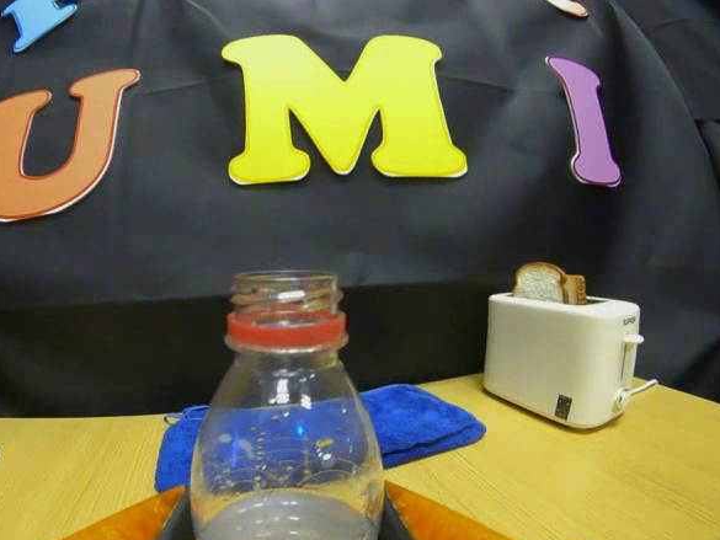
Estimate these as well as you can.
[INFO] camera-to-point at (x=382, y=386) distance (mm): 544
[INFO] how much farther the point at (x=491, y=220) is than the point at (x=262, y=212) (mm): 89
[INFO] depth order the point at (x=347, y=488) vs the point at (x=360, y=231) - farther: point at (x=360, y=231)
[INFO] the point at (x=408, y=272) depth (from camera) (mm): 524
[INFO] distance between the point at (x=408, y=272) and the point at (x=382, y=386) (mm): 189
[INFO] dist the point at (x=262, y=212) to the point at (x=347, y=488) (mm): 430
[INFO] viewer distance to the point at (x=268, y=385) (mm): 96
